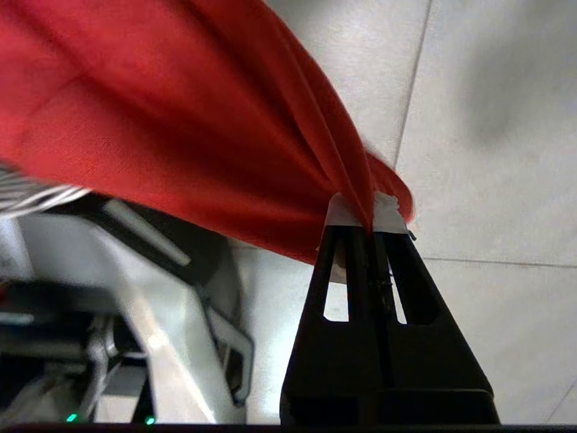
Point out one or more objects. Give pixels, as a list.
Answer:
- red cloth (183,115)

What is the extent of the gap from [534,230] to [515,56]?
0.324 meters

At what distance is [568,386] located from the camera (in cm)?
93.0

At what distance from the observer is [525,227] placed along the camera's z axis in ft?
2.172

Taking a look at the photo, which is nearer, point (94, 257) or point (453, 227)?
point (94, 257)

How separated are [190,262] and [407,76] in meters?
0.385

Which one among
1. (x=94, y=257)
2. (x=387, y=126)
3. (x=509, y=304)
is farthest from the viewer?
(x=509, y=304)

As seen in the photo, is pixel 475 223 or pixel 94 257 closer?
pixel 94 257

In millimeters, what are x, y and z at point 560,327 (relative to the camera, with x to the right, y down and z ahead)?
(604, 247, 800)

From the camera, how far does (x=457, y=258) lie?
70.9 centimetres

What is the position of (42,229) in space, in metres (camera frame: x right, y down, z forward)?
(-0.239, 0.013, 0.404)

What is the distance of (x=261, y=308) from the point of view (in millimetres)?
777

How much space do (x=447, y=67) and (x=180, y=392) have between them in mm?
563

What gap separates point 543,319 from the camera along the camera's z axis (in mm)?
787

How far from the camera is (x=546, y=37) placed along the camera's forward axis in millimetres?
488

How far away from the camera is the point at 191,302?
48.0cm

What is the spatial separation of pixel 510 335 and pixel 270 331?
53.4cm

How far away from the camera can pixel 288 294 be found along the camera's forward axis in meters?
0.750
